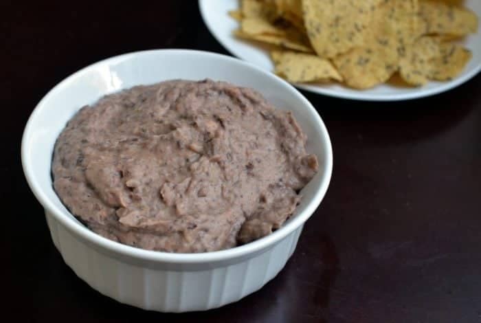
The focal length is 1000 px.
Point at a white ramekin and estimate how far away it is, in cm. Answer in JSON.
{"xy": [164, 266], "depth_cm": 46.3}
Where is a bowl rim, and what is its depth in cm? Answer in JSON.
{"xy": [167, 255], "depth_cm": 45.3}
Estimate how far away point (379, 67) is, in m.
0.673
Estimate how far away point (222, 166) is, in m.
0.491
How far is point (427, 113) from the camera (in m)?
0.673
